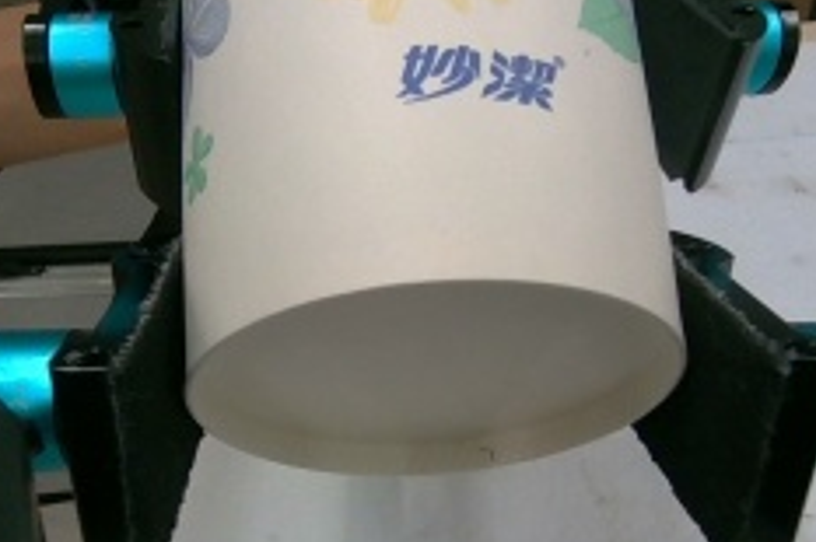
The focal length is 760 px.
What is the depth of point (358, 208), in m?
0.073
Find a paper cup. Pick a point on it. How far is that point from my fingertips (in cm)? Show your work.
Where the fingertips would meet: at (413, 372), depth: about 11.2 cm
Paper cup: at (429, 267), depth: about 7.1 cm
Forward = object depth - fingertip depth = 7.1 - 11.2 = -4.1 cm
Right of the fingertips: about -0.2 cm
Down from the fingertips: about -1.2 cm
Distance = sqrt(forward^2 + right^2 + down^2) = sqrt((-4.1)^2 + (-0.2)^2 + (-1.2)^2) = 4.3 cm
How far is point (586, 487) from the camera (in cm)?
22.6
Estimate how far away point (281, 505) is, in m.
0.232
